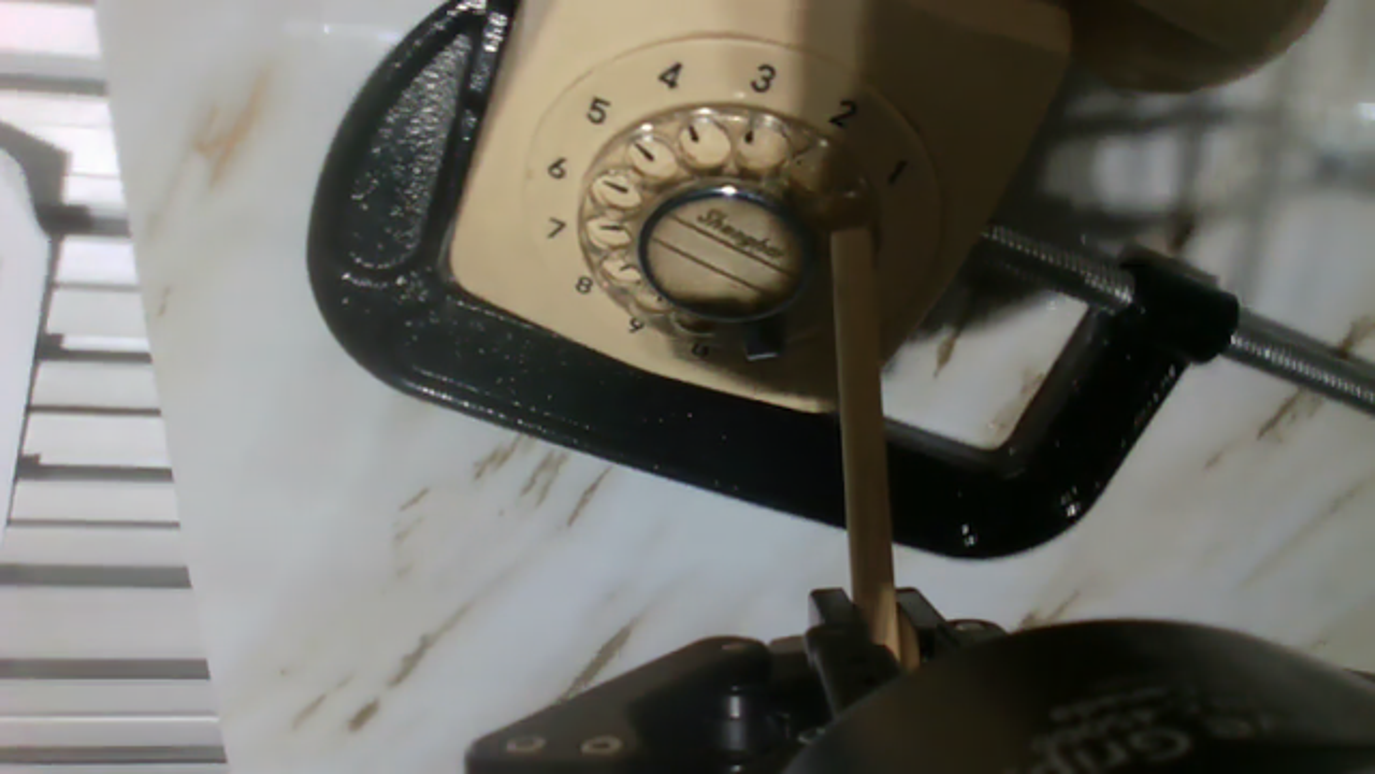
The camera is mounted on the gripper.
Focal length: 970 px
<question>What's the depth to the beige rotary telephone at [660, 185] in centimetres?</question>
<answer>Around 24.2 cm.</answer>
